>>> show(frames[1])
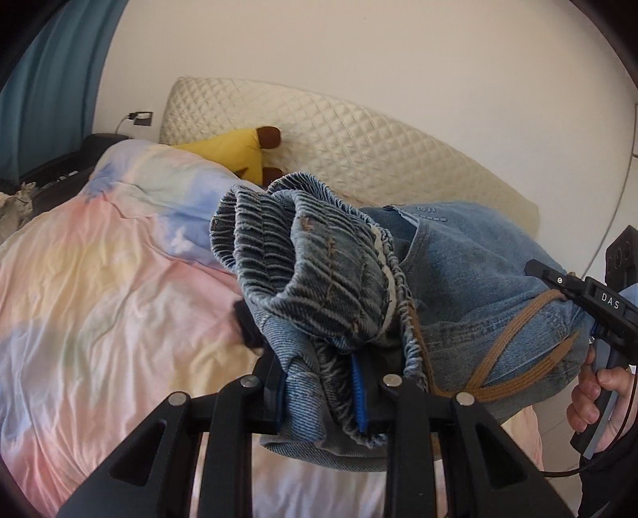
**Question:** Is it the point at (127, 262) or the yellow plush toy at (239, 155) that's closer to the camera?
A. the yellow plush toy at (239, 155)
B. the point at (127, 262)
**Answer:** B.

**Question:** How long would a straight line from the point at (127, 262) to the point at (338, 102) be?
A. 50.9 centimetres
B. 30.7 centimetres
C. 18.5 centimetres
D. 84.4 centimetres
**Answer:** D.

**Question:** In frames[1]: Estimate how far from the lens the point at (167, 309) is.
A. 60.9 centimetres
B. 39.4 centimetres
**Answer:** B.

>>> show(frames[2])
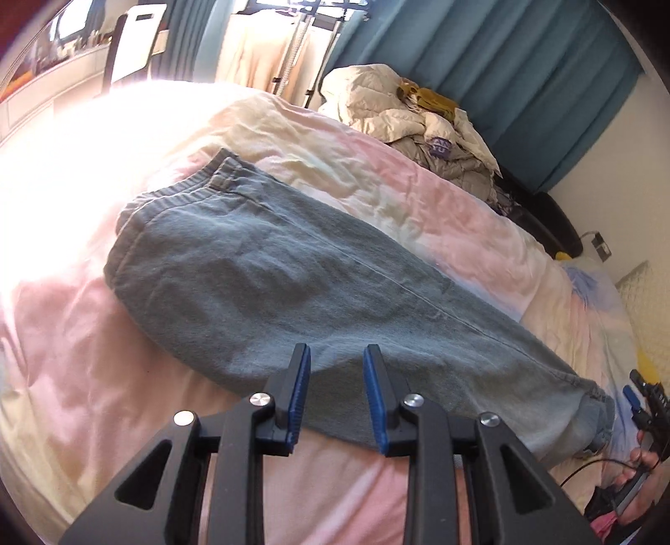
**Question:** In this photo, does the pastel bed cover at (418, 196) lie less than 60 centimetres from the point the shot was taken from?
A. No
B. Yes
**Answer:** B.

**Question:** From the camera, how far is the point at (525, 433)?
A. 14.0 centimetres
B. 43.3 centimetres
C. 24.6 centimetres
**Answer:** C.

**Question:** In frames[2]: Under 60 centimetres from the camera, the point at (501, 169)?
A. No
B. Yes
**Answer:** A.

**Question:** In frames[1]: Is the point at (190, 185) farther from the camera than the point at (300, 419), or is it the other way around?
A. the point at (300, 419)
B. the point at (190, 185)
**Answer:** B.

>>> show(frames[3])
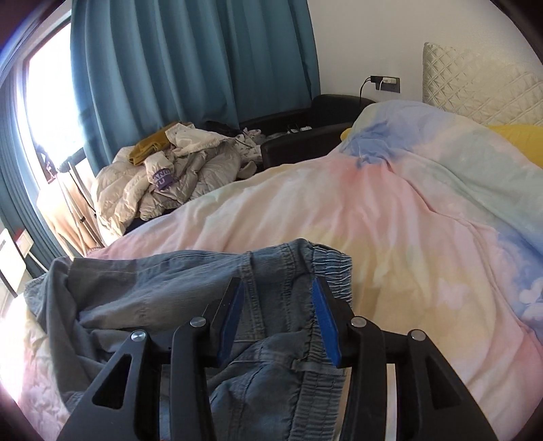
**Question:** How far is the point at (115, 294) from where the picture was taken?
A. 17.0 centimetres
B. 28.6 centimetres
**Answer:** B.

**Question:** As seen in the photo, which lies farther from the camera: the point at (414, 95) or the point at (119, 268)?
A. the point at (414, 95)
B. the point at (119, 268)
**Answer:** A.

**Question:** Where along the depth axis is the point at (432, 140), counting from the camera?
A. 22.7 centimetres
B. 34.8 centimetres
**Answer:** B.

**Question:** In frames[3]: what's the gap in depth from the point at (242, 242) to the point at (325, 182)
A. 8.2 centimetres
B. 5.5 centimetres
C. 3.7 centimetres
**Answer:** A.

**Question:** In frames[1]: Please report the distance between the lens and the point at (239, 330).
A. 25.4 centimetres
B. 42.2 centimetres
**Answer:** B.

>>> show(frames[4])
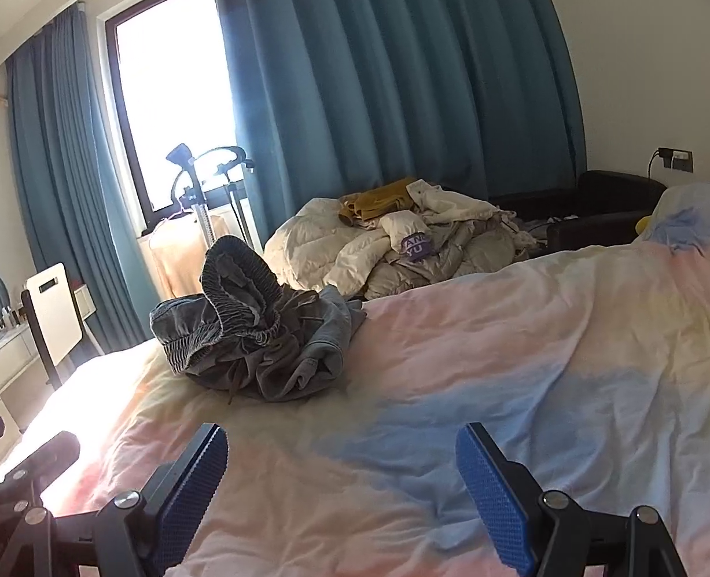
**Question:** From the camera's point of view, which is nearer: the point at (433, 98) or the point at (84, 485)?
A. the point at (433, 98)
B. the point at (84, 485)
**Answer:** B.

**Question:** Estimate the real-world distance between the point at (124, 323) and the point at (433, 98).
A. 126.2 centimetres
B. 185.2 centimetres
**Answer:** B.

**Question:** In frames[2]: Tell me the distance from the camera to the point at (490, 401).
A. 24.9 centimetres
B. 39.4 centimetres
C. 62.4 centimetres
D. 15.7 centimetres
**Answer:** A.

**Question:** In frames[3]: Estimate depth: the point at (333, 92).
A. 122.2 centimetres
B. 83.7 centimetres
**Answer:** A.

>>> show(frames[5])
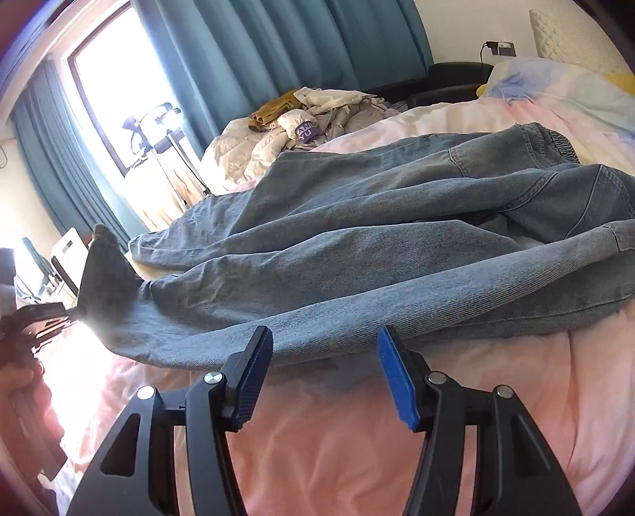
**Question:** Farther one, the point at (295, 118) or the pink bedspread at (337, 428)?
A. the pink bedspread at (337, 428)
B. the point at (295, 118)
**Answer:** B.

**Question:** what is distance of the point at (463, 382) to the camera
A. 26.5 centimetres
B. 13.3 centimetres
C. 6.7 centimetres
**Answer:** B.

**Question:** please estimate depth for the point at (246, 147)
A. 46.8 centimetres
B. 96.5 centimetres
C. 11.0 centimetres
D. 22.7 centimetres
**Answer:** B.

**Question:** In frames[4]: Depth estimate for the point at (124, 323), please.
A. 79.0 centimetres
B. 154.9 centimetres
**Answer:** B.

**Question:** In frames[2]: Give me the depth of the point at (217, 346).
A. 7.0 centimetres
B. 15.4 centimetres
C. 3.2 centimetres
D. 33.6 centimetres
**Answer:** B.

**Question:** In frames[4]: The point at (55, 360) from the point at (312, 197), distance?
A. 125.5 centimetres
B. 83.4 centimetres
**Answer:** A.

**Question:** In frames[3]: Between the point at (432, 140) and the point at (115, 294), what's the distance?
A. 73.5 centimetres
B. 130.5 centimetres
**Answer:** A.

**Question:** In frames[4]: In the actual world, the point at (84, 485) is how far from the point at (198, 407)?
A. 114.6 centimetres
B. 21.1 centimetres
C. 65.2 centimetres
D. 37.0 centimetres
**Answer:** B.

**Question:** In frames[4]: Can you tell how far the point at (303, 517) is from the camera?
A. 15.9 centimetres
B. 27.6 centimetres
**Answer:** B.

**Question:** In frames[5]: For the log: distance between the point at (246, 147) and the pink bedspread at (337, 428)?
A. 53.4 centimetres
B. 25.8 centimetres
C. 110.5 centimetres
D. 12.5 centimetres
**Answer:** C.

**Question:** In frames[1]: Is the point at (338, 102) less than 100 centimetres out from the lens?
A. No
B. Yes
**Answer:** B.

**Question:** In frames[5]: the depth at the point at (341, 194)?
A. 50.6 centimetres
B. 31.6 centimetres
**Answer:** B.

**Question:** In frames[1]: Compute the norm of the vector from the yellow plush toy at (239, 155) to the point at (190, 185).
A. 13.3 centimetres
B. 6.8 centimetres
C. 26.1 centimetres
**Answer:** C.

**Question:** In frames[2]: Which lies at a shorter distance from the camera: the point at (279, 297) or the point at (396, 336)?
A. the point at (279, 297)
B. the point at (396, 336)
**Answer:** A.

